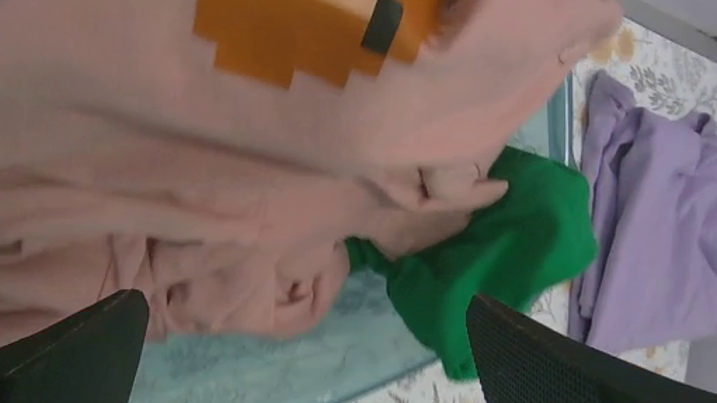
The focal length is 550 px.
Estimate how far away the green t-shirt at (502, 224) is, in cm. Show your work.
Physical span ≈ 12.7 cm
Endpoints: (402, 318), (564, 167)
Span in pixels = √((564 - 402)² + (318 - 167)²) = 221 px
Depth = focal length × physical span / span in pixels = 550 × 12.7 / 221 = 31.6 cm
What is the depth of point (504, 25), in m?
0.15
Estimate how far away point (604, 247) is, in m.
0.47
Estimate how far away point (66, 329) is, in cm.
11.3
